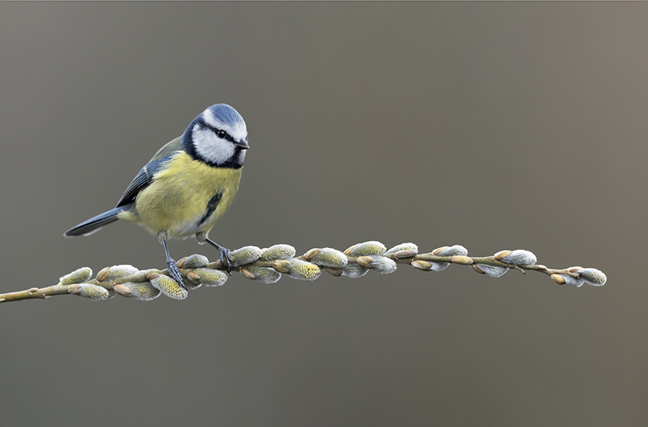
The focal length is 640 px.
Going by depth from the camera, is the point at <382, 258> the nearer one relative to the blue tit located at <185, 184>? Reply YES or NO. YES
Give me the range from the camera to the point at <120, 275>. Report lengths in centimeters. That's 23.3 centimeters.
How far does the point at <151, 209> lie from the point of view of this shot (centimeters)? Maybe 32.7 centimeters.
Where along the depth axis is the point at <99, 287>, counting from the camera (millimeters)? I'd say 225 millimeters.
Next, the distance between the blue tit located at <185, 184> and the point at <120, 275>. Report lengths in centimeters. It's about 9.0 centimeters.
